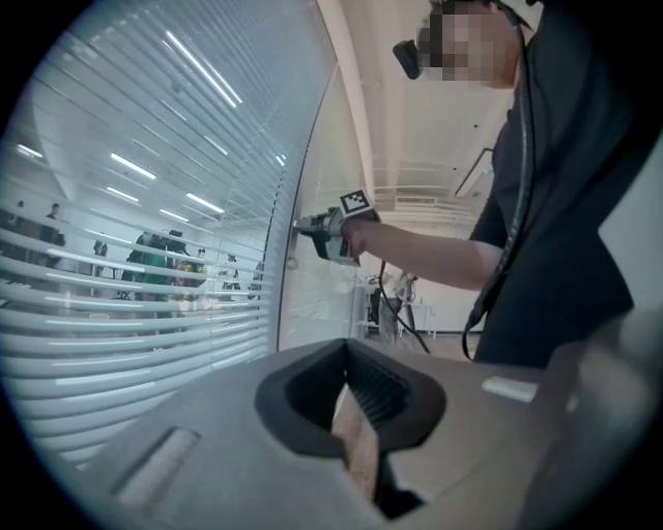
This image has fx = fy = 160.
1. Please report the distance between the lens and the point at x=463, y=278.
Around 24.5 centimetres.
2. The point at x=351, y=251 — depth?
The depth is 31.6 centimetres.
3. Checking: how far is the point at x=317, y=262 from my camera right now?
It's 59.4 centimetres away.
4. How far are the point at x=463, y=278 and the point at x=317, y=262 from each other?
Around 46.7 centimetres.
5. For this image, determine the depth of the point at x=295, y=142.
That's 38.5 centimetres.
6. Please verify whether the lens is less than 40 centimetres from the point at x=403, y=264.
Yes.
